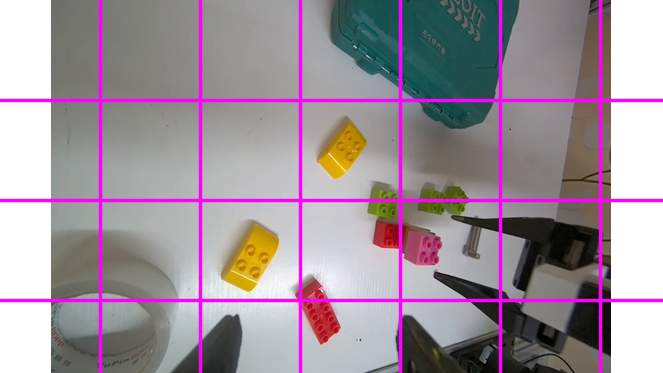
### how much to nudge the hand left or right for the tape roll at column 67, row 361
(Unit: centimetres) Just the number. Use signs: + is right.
-20.0

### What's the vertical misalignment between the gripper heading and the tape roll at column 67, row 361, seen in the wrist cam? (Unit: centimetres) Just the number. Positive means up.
-9.9

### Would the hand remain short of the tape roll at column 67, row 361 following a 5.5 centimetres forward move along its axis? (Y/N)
N.

